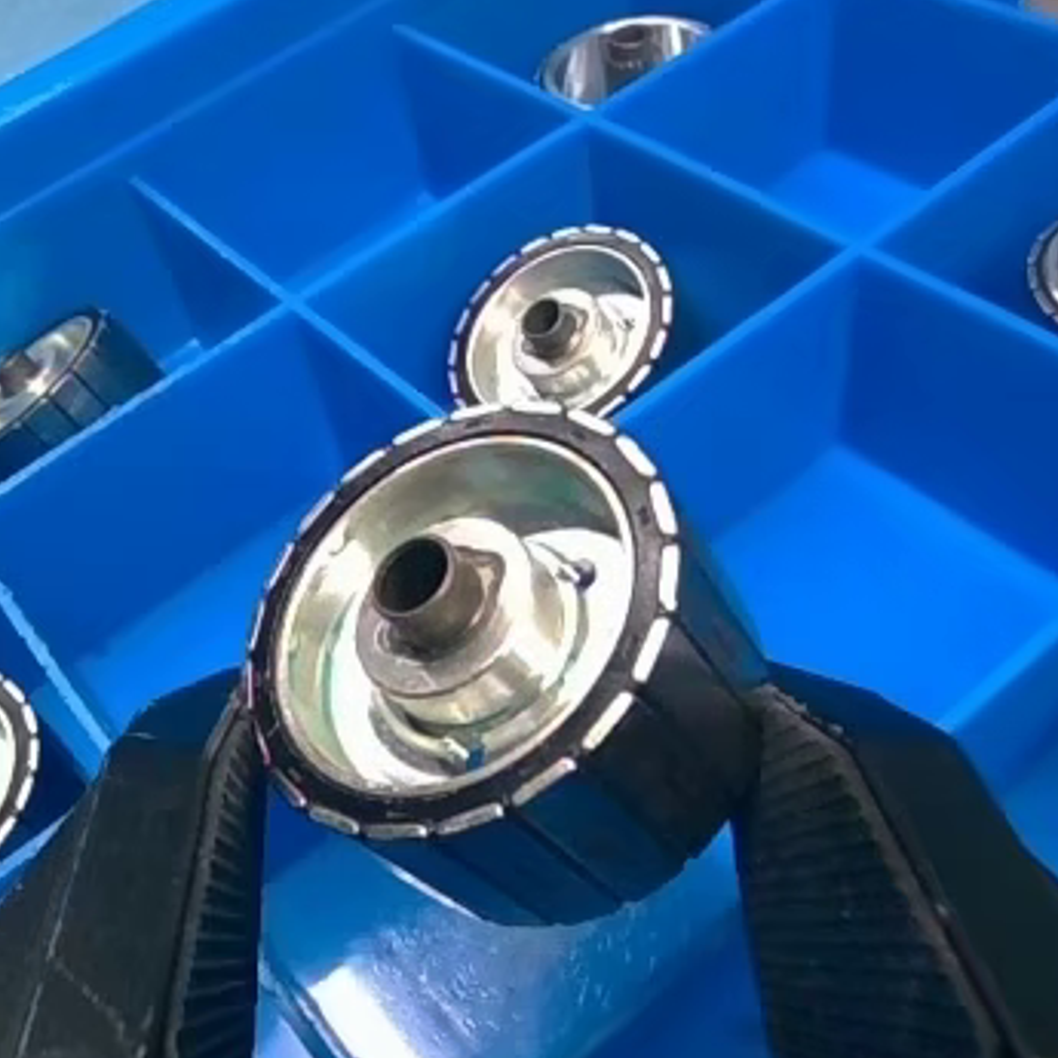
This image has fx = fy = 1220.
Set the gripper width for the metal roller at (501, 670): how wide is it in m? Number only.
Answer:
0.033
